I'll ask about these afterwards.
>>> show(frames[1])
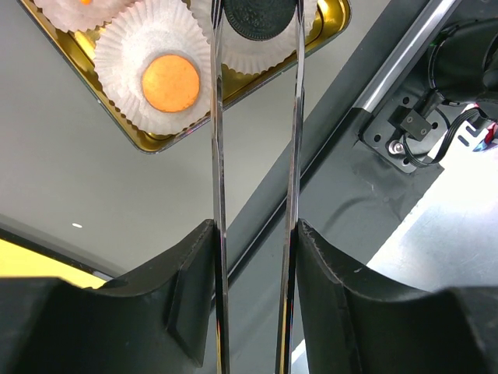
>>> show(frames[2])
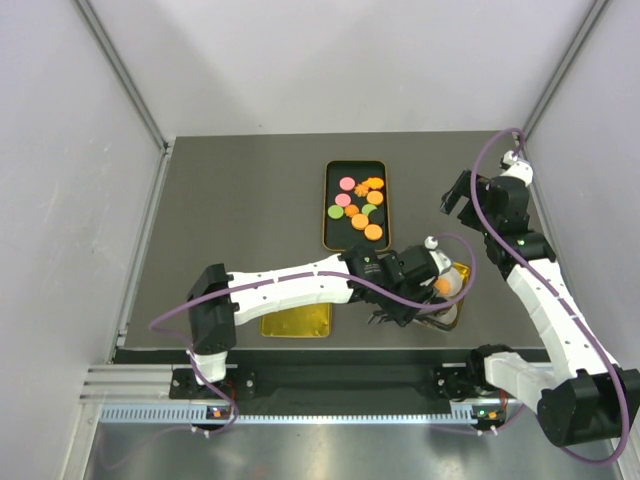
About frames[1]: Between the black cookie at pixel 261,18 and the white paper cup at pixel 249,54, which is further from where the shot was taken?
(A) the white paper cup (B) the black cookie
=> A
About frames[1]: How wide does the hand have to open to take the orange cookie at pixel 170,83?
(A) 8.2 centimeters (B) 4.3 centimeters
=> B
